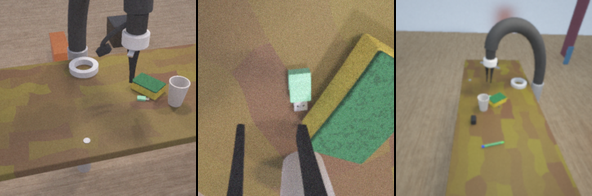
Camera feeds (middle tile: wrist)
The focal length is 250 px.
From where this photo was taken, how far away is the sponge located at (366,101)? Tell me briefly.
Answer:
192 mm or so.
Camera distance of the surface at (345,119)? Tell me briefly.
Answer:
Roughly 201 mm.
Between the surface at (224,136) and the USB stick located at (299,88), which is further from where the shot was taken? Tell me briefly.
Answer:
The surface at (224,136) lies farther out.
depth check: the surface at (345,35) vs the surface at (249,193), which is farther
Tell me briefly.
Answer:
The farther one is the surface at (249,193).
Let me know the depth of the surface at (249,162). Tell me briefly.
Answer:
About 279 mm from the camera.
